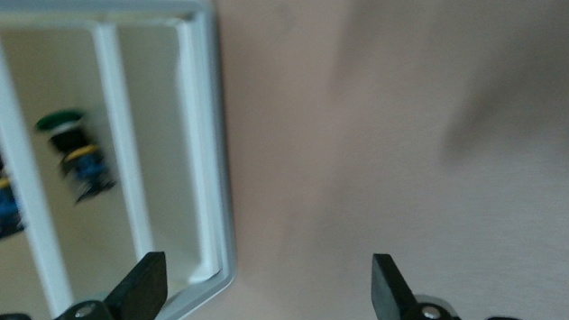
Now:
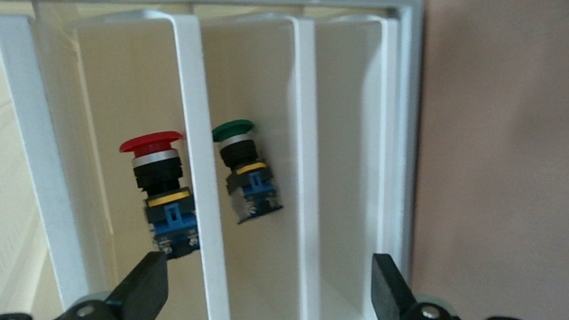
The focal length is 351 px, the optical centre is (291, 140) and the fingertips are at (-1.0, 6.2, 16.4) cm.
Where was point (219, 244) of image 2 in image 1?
[48, 219]
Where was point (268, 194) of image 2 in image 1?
[101, 172]
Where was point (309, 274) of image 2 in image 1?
[141, 233]
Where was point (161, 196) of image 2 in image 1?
out of view
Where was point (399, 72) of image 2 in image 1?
[201, 64]
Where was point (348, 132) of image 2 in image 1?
[171, 115]
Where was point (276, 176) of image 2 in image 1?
[107, 157]
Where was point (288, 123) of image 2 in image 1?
[107, 113]
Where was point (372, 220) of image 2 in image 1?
[196, 186]
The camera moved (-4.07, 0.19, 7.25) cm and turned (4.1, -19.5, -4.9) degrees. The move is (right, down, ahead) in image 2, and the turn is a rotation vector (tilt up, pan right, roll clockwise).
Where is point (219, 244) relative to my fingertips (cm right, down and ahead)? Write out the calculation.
Match in image 1: (48, 219)
Lens distortion: small, but there's too little parallax to triangulate reliably
Estimated depth ≈ 19.0 cm
Right of the camera = (x - centre x) × depth / focal length = (219 - 291) × 19.0 / 351 = -3.9 cm
Down from the camera = (y - centre y) × depth / focal length = (244 - 140) × 19.0 / 351 = 5.6 cm
Offset = (right, down, depth) - fingertips = (-3.9, 5.6, 19.0) - (-1.0, 6.2, 16.4) = (-2.9, -0.6, 2.6) cm
Would the fingertips close on that exact spot? no
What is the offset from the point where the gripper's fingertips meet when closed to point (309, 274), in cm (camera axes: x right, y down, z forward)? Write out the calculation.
Match in image 1: (141, 233)
Lens distortion: small
With the camera's turn undone = (141, 233) rotated by (-4.1, 19.5, 4.9) degrees = (259, 244)
Parallax in x = 259 - 309 = -50 px
Pixels from centre = 259 - 291 = -32 px
Depth = (focal length × move right - pixels from centre × move ahead) / parallax = (351 × (-4.07) - (-32) × 7.25) / (-50) = (-1428.57 - (-232)) / (-50) = -1196.57 / (-50) = 23.9 cm
Right of the camera = (x - centre x) × depth / focal length = (309 - 291) × 23.9 / 351 = 1.2 cm
Down from the camera = (y - centre y) × depth / focal length = (274 - 140) × 23.9 / 351 = 9.1 cm
Offset = (right, down, depth) - fingertips = (1.2, 9.1, 23.9) - (-1.0, 6.2, 16.4) = (2.2, 2.9, 7.5) cm
Would the fingertips close on that exact spot? no
